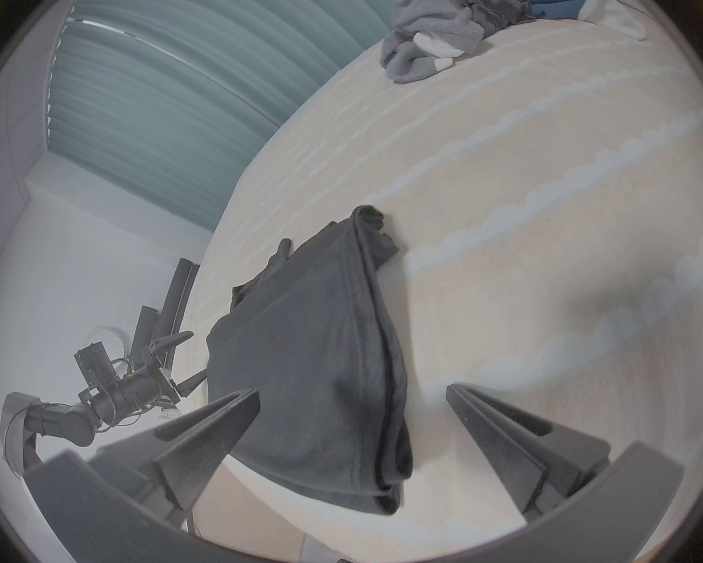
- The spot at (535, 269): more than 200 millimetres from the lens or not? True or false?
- false
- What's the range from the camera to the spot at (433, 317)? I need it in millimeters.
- 107 millimetres
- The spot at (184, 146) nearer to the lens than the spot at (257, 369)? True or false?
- false
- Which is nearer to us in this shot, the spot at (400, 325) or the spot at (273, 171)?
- the spot at (400, 325)
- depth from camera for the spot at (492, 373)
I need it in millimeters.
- 77 millimetres
